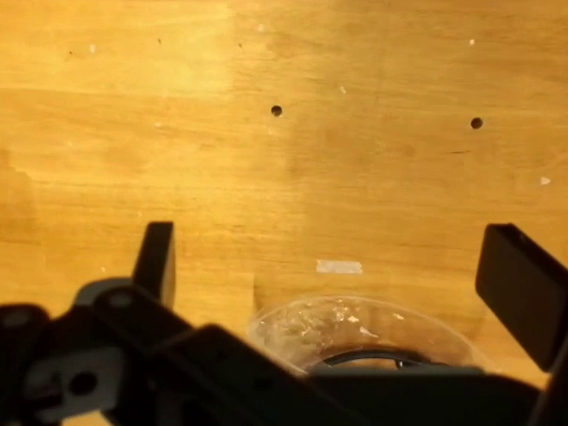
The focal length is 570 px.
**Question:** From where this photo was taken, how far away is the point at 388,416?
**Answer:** Looks like 8.8 centimeters.

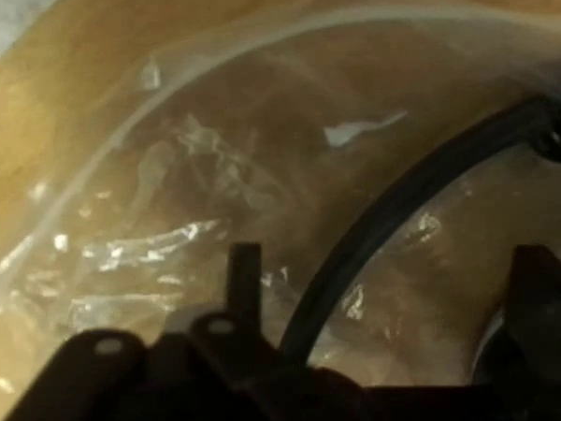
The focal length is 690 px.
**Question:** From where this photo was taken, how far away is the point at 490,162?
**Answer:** Looks like 17.2 centimeters.

